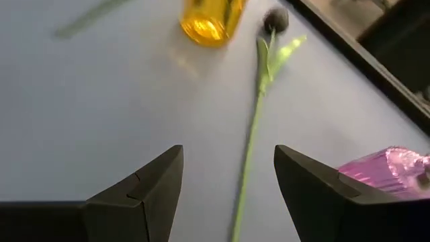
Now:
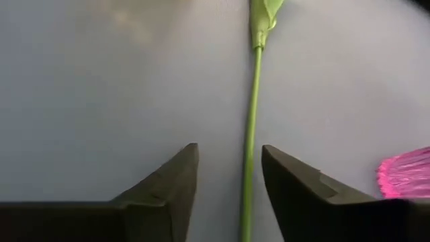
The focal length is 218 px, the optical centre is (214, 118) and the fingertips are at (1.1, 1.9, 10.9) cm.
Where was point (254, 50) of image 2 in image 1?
[257, 94]
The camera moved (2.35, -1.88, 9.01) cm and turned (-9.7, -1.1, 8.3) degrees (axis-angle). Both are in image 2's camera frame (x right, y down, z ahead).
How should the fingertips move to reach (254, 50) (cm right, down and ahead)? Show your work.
In image 1: (257, 94)
Lens distortion: small
Without the rotation = (257, 94) rotated by (9.7, 1.1, -8.3) degrees = (256, 49)
Parallax in x = 256 - 254 = 2 px, too small to triangulate
Depth ≈ 14.2 cm
Right of the camera = (x - centre x) * depth / focal length = (254 - 214) * 14.2 / 218 = 2.6 cm
Down from the camera = (y - centre y) * depth / focal length = (50 - 118) * 14.2 / 218 = -4.4 cm
From the fingertips = (right, down, depth) - fingertips = (2.6, -4.4, 14.2) - (1.1, 1.9, 10.9) = (1.5, -6.3, 3.3) cm
If I closed now, would that point be between the fingertips? no
